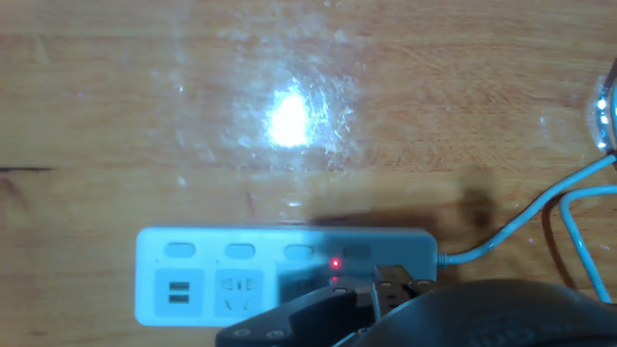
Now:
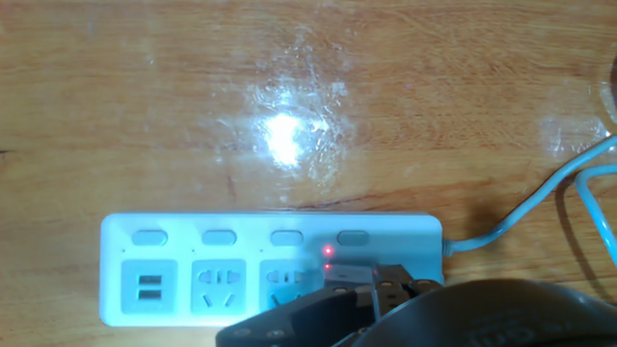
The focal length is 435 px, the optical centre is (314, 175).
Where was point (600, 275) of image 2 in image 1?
[580, 286]
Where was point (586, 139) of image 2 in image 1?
[572, 163]
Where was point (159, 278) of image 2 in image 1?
[187, 284]
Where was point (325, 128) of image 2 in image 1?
[335, 151]
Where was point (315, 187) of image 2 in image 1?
[325, 204]
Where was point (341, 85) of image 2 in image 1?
[350, 112]
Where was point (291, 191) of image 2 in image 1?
[303, 207]
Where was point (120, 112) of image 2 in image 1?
[151, 134]
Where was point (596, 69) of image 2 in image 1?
[584, 101]
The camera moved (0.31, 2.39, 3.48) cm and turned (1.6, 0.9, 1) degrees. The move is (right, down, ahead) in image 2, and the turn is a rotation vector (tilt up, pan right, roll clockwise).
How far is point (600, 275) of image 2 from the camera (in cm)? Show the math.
Same point in image 1: (580, 286)
Lens distortion: small
With the camera's turn undone = (580, 286) rotated by (-1.6, -0.9, -1) degrees = (575, 293)
Parallax in x = 575 - 600 = -25 px
Pixels from centre = 575 - 314 = 261 px
Depth = (focal length * move right - pixels from centre * move ahead) / parallax = (435 * 0.31 - 261 * 3.48) / (-25) = (134.85 - 908.28) / (-25) = -773.43 / (-25) = 30.9 cm
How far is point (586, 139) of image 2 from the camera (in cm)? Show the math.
Same point in image 1: (572, 163)
Lens distortion: small
With the camera's turn undone = (572, 163) rotated by (-1.6, -0.9, -1) degrees = (563, 171)
Parallax in y = 171 - 139 = 32 px
Pixels from centre = 171 - 175 = -4 px
Depth = (focal length * move down - pixels from centre * move ahead) / parallax = (435 * 2.39 - (-4) * 3.48) / 32 = (1039.65 - (-13.92)) / 32 = 1053.57 / 32 = 32.9 cm
